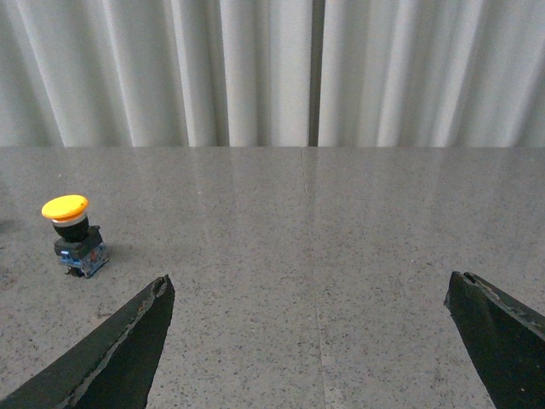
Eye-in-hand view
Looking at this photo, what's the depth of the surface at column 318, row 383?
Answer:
245 millimetres
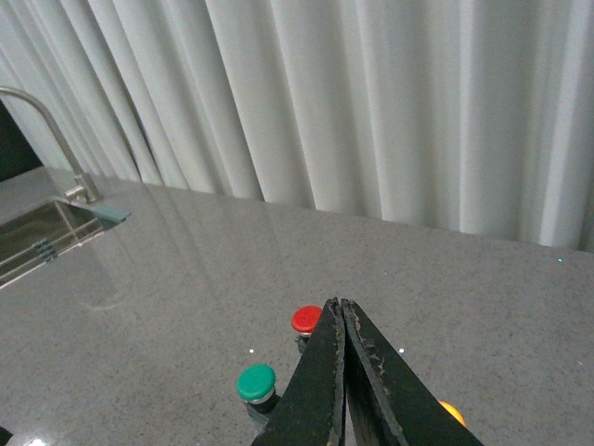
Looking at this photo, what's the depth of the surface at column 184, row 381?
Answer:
464 millimetres
